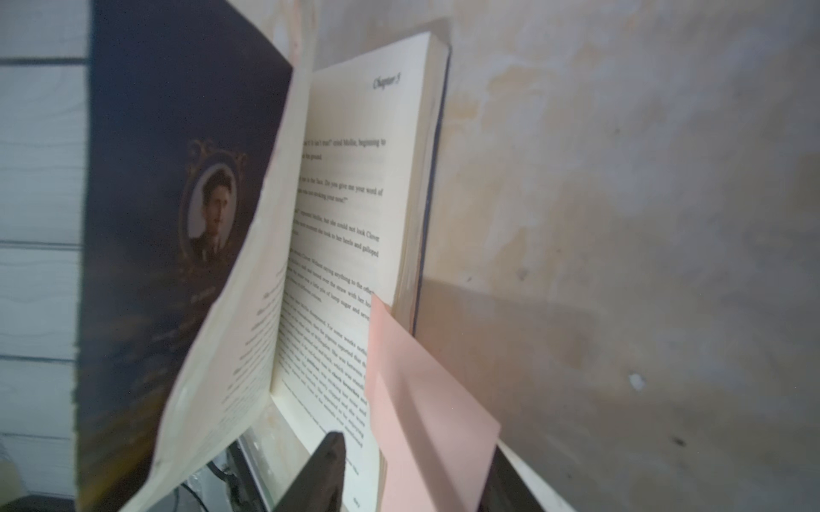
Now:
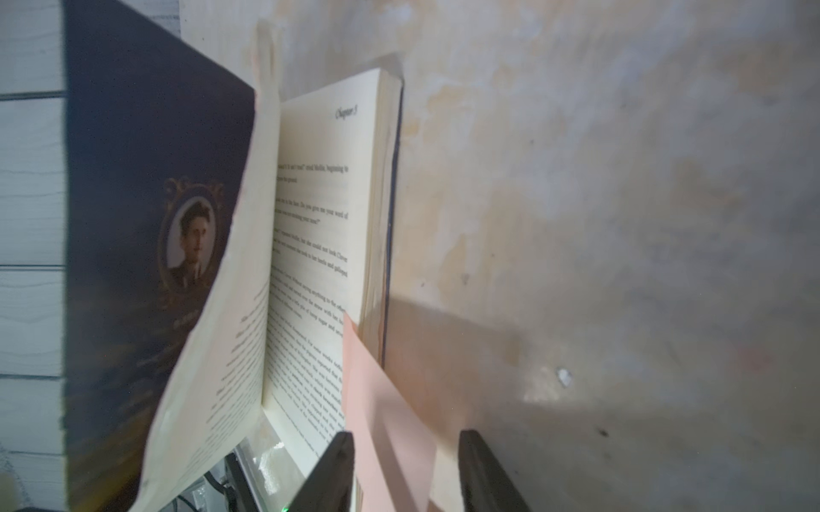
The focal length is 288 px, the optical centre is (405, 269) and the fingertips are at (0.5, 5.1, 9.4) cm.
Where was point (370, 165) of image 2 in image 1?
[414, 137]
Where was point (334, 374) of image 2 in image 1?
[357, 359]
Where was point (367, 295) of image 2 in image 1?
[402, 274]
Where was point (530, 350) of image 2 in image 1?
[596, 350]
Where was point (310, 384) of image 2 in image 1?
[328, 369]
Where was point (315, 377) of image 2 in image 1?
[334, 362]
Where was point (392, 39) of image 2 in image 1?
[447, 4]
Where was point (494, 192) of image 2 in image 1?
[564, 183]
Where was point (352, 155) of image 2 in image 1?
[391, 126]
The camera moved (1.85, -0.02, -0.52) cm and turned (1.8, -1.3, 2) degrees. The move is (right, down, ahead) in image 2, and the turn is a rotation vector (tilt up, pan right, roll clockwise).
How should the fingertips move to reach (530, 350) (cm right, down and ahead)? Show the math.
In image 1: (596, 350)
Lens distortion: small
With the camera's turn undone = (596, 350) rotated by (-1.8, 1.3, -2) degrees = (610, 354)
Parallax in x = 610 − 530 = 80 px
Pixels from centre = 610 − 405 = 205 px
Depth = (focal length × move right − pixels from centre × move ahead) / parallax = (288 × 1.85 − 205 × (-0.52)) / 80 = (532.8 − (-106.6)) / 80 = 639.4 / 80 = 8.0 cm
Right of the camera ≈ 3.5 cm
Down from the camera ≈ 2.1 cm
From the fingertips = (right, down, depth) − fingertips = (3.5, 2.1, 8.0) − (0.5, 5.1, 9.4) = (3.0, -3.0, -1.4) cm
Would the fingertips close on that exact spot? no
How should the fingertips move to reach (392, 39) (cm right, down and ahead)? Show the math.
In image 1: (447, 4)
Lens distortion: small
With the camera's turn undone = (447, 4) rotated by (-1.8, 1.3, -2) degrees = (444, 18)
Parallax in x = 444 − 392 = 52 px
Pixels from centre = 444 − 405 = 39 px
Depth = (focal length × move right − pixels from centre × move ahead) / parallax = (288 × 1.85 − 39 × (-0.52)) / 52 = (532.8 − (-20.28)) / 52 = 553.08 / 52 = 10.6 cm
Right of the camera ≈ -0.5 cm
Down from the camera ≈ -7.9 cm
From the fingertips = (right, down, depth) − fingertips = (-0.5, -7.9, 10.6) − (0.5, 5.1, 9.4) = (-1.0, -13.0, 1.2) cm
Would the fingertips close on that exact spot? no
